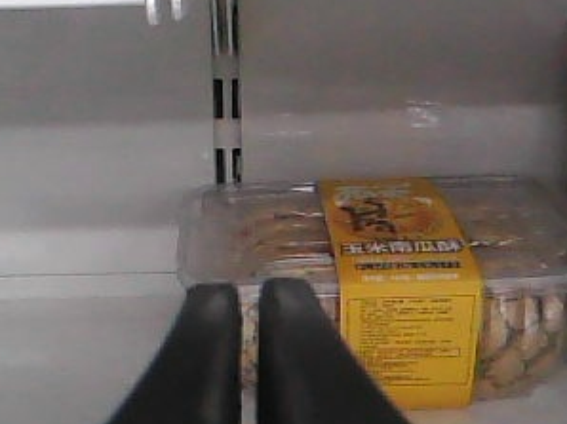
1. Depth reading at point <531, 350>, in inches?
21.1 inches
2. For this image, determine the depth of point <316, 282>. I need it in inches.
19.6 inches
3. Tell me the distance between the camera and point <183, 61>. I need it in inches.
24.4 inches
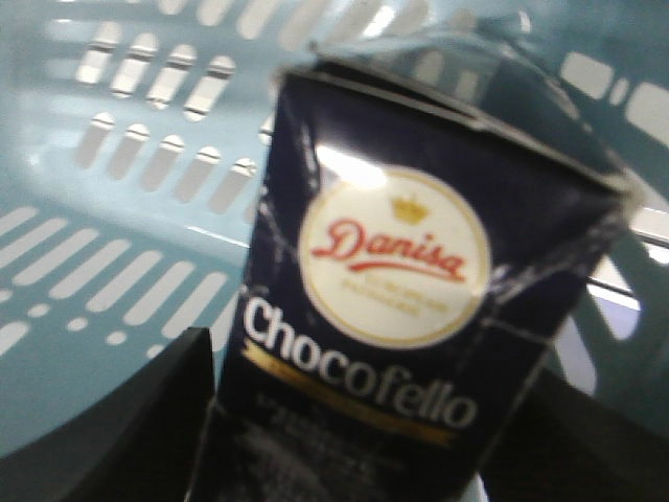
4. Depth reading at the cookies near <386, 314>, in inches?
2.9 inches
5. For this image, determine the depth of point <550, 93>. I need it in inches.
6.4 inches
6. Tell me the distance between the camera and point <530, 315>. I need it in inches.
2.8 inches
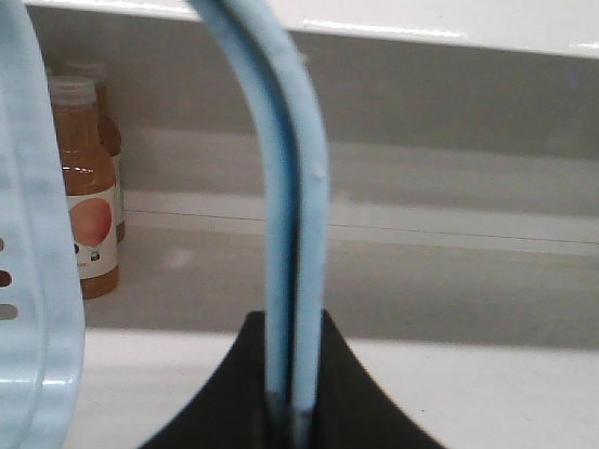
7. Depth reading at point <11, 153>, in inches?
8.7 inches
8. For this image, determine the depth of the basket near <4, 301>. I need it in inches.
9.3 inches
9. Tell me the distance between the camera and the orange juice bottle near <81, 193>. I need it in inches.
17.9 inches
